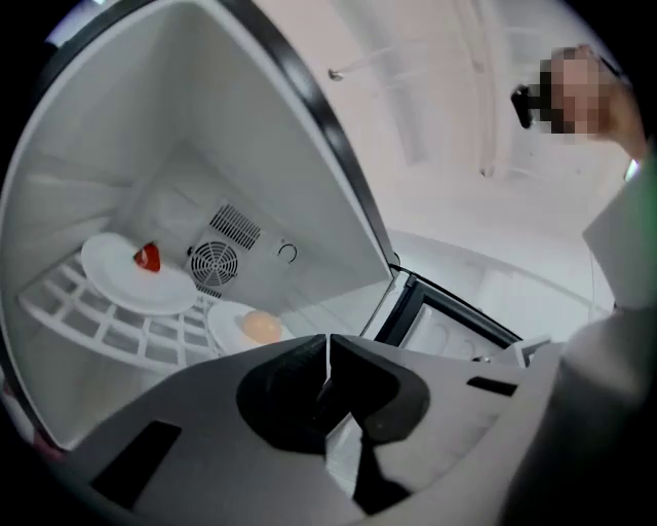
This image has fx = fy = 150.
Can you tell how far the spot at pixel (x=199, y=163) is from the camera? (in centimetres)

16.6 cm

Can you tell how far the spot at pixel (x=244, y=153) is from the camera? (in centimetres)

12.0 cm

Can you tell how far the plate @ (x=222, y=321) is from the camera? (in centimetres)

17.9 cm

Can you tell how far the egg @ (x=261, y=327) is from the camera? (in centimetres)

19.0 cm

